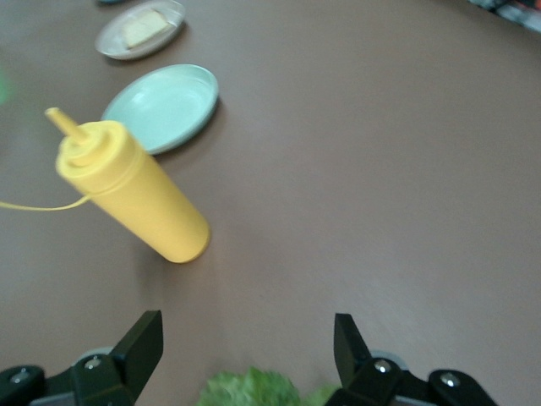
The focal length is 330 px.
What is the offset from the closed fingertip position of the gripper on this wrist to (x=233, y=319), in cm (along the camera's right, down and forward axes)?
(-2.8, 5.3, 15.8)

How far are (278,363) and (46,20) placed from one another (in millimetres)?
1136

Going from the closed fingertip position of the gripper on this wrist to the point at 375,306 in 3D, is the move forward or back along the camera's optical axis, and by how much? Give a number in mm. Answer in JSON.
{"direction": "forward", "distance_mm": 131}

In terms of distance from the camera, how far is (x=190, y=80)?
0.549 m

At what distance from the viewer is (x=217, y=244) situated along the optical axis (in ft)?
1.227

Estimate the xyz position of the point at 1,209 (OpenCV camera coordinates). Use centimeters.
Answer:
(-43.1, 0.8, 51.5)

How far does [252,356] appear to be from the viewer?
29.9cm

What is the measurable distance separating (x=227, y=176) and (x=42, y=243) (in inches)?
10.89

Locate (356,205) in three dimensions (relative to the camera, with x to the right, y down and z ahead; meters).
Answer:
(0.091, 0.001, 0.355)

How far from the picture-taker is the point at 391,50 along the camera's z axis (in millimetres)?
479

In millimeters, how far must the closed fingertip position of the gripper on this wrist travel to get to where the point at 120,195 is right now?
167

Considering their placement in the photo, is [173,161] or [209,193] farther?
[173,161]

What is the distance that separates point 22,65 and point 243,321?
0.890 m

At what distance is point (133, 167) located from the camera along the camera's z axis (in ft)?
0.868

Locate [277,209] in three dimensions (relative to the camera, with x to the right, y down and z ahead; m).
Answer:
(0.006, 0.005, 0.379)

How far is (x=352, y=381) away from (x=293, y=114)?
40.1 cm

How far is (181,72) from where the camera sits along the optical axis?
0.558 metres

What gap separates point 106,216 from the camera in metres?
0.444

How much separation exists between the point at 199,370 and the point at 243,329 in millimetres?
54

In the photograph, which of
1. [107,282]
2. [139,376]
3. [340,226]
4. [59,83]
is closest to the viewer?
[139,376]

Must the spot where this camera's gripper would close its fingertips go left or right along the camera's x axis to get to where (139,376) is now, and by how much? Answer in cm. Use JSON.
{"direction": "left", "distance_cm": 4.1}

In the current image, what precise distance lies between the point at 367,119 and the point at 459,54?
0.537 ft

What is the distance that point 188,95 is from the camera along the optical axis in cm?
53.7

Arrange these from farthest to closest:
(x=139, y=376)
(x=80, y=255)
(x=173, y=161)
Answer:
(x=173, y=161) > (x=80, y=255) > (x=139, y=376)

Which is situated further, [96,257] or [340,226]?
[96,257]

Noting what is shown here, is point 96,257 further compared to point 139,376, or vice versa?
point 96,257

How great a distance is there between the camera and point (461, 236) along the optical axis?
1.012 ft
